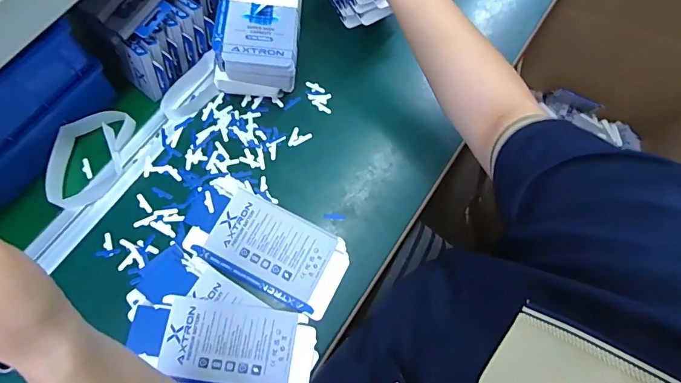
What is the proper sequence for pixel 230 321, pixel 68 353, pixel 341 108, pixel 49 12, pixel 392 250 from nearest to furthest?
pixel 68 353
pixel 49 12
pixel 230 321
pixel 392 250
pixel 341 108

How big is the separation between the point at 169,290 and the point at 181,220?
0.261ft

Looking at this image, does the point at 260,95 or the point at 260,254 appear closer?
the point at 260,254

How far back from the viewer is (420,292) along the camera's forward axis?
346 millimetres

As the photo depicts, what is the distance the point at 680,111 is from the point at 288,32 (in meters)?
1.132

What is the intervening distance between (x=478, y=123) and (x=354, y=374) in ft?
0.882

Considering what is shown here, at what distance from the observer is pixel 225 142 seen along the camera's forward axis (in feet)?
1.593

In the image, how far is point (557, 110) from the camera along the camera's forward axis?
1204 millimetres

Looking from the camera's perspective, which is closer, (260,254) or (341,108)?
(260,254)

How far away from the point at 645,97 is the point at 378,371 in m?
1.196

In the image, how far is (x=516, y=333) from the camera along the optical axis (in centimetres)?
20.2

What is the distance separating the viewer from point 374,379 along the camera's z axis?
0.310m

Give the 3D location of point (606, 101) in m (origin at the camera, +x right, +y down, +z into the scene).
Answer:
(0.793, -0.268, 1.171)

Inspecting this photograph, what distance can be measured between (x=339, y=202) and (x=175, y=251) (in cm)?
19.5

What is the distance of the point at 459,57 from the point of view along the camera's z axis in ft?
1.291

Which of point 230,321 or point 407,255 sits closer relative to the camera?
point 230,321

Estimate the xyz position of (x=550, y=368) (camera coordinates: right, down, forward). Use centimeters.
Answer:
(10.0, 8.4, 18.6)

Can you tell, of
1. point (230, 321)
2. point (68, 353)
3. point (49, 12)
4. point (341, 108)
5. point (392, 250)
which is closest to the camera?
point (68, 353)

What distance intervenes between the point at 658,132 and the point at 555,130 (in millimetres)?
1068

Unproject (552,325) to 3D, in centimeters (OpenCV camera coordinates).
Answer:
(10.6, 6.7, 19.7)

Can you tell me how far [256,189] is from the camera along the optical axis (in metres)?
0.470

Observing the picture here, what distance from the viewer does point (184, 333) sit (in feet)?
1.342

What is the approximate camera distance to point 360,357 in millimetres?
346
